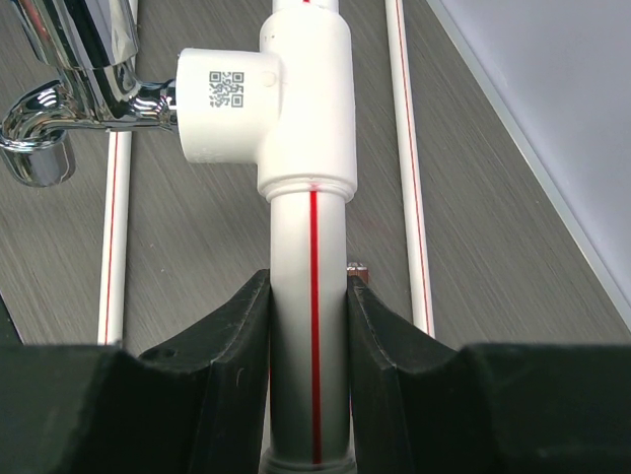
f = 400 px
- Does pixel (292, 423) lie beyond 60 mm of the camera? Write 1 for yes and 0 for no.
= 1
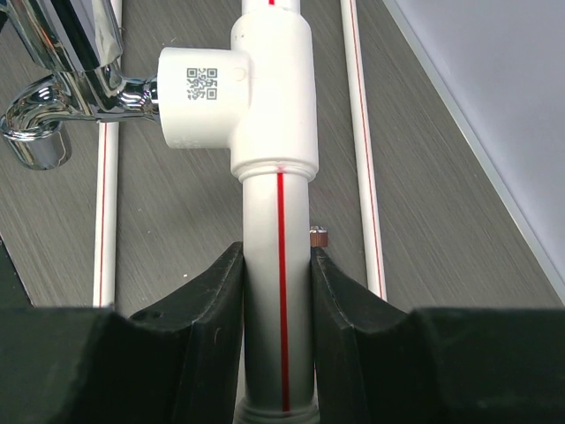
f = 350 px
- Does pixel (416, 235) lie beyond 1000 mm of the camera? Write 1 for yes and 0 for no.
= 0
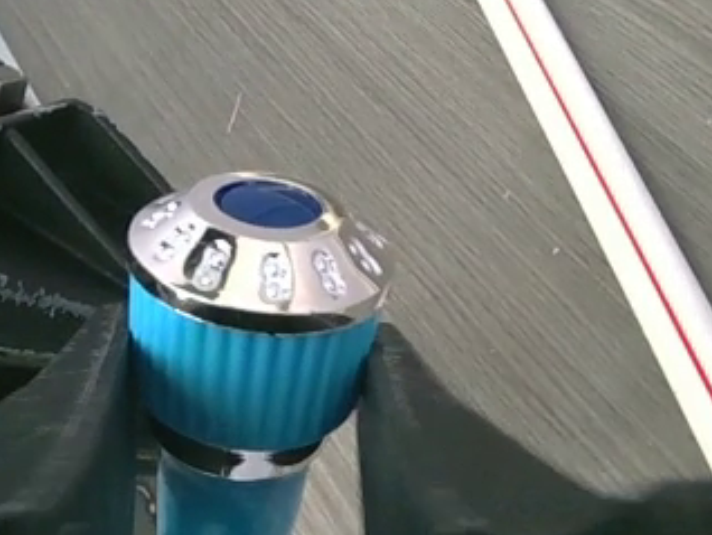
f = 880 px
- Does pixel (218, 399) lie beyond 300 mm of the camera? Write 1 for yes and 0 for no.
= 0
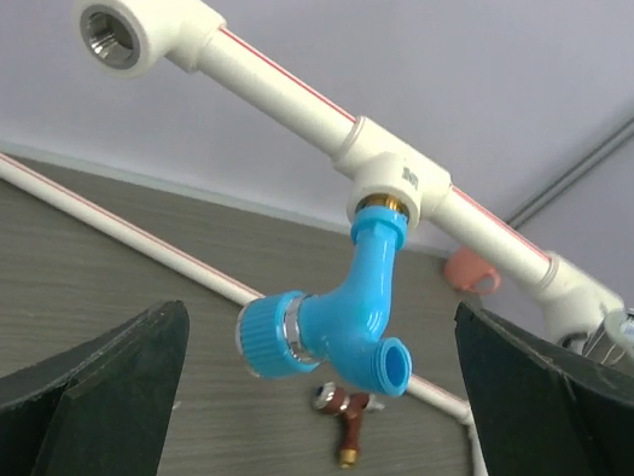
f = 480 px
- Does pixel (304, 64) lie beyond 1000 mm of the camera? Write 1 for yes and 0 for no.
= 0
